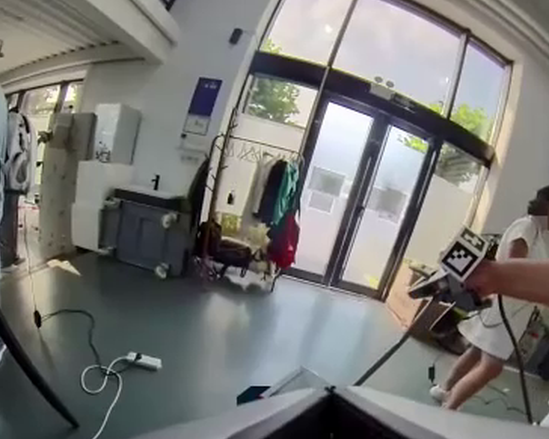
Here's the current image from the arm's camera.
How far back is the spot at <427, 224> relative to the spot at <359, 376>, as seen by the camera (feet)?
4.7

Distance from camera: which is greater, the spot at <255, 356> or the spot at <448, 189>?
spot at <448, 189>

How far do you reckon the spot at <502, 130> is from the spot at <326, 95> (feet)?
8.5

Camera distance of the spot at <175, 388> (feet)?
3.2

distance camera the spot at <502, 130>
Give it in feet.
7.7

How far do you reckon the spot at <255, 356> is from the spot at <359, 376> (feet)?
2.5

